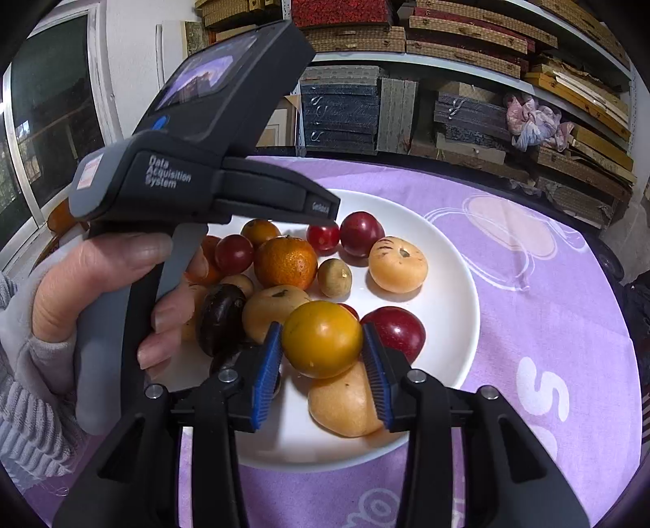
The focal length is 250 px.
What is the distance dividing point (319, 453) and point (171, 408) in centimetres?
7.5

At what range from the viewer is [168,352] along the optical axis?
9.8 cm

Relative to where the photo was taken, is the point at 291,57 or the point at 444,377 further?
the point at 444,377

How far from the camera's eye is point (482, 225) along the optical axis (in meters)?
0.274

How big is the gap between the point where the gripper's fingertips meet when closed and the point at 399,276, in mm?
76

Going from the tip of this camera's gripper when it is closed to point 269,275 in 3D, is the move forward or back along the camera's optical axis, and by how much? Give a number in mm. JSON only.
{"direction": "forward", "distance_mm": 44}

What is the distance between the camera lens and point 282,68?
0.078 m

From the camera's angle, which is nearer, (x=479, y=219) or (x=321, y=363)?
(x=321, y=363)

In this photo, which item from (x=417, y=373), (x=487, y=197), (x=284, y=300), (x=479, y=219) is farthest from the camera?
(x=487, y=197)

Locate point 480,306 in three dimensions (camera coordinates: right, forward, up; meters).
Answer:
(0.134, 0.177, -0.032)

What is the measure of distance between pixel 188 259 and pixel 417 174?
40.0 cm

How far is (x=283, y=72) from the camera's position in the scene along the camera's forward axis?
8.0cm

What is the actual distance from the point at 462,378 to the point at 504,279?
0.497 feet

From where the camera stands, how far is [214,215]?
0.077 metres

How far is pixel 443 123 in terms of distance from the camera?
898 millimetres

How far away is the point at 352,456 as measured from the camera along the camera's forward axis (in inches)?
3.53

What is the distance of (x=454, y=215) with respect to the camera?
29.3 centimetres

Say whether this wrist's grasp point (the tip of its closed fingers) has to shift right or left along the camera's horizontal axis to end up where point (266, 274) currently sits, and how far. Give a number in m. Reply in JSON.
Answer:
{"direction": "left", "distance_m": 0.040}

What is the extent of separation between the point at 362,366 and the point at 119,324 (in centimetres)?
11.5

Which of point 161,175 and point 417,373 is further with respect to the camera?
point 417,373

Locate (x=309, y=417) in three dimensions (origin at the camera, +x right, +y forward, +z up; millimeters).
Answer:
(-7, 127, -87)

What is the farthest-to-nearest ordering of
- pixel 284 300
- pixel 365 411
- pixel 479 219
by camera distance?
pixel 479 219 > pixel 284 300 > pixel 365 411

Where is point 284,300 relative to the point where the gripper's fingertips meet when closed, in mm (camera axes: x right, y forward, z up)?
(-23, 17, 17)

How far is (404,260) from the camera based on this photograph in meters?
0.174

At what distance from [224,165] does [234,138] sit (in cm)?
1.1

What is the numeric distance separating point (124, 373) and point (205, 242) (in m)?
0.130

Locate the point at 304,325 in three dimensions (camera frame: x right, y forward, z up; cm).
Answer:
(-0.7, 10.7, -2.5)
